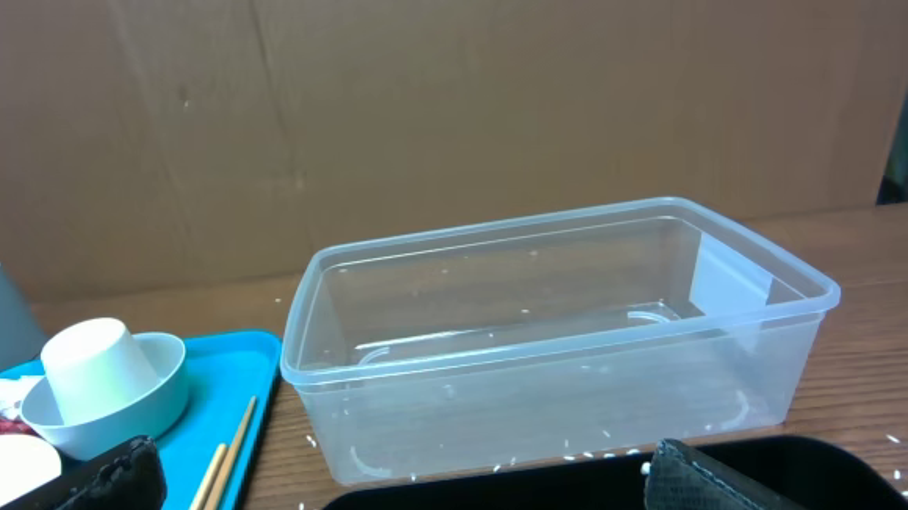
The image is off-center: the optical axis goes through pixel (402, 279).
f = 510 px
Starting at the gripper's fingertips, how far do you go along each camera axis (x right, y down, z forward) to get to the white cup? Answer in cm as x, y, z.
(-21.6, 3.0, 26.6)

